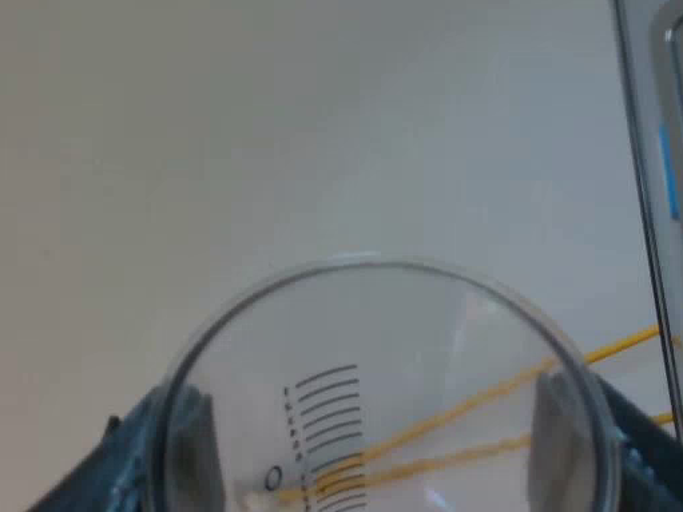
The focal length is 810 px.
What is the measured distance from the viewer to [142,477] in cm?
8.8

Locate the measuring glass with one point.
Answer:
(384, 378)

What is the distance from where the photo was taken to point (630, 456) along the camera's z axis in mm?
91

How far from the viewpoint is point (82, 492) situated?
0.281 feet

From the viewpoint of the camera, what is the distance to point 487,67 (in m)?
0.602

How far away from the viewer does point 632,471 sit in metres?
0.088

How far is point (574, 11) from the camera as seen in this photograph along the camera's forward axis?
0.610 meters
